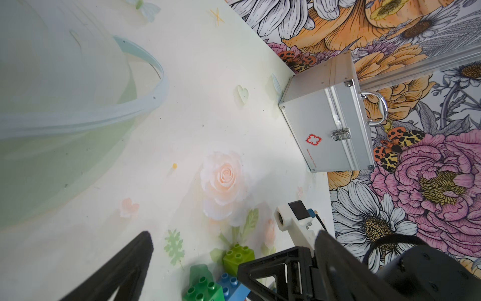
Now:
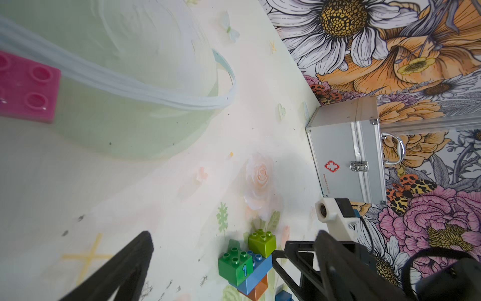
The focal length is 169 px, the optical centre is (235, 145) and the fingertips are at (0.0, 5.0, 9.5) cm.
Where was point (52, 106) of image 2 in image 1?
out of view
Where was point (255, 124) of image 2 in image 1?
[206, 119]
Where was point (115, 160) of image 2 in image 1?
out of view
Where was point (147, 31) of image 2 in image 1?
out of view
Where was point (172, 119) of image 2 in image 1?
[56, 151]
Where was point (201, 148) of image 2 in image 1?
[120, 175]
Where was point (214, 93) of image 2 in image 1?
[130, 96]
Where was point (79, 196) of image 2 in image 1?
out of view
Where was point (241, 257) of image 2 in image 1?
[208, 290]
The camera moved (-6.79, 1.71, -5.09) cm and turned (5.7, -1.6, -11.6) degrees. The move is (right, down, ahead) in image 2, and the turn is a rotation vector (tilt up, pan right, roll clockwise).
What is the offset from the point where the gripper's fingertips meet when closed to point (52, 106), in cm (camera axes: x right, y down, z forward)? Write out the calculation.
In image 1: out of view, so can't triangulate
Estimated depth: about 10.7 cm
Right of the camera: about -11.6 cm
Down from the camera: about -2.3 cm
Offset = (right, down, depth) - fingertips = (-11.6, -2.3, 10.7) - (0.0, 5.0, 9.5) = (-11.6, -7.3, 1.2) cm
Is that point where the fingertips would close? no
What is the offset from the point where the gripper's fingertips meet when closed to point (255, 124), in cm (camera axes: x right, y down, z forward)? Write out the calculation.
In image 1: (206, 119)
Lens distortion: small
Without the rotation = (206, 119) rotated by (-5.7, 1.6, 11.6) degrees = (215, 131)
Parallax in x = 215 - 255 = -40 px
Pixels from centre = 215 - 235 = -20 px
Depth = (focal length * move right - pixels from centre * move ahead) / parallax = (169 * (-6.79) - (-20) * (-5.09)) / (-40) = (-1147.51 - 101.8) / (-40) = -1249.31 / (-40) = 31.2 cm
Right of the camera: about 3.7 cm
Down from the camera: about -3.6 cm
Offset = (right, down, depth) - fingertips = (3.7, -3.6, 31.2) - (0.0, 5.0, 9.5) = (3.7, -8.6, 21.7) cm
Is that point where the fingertips would close? no
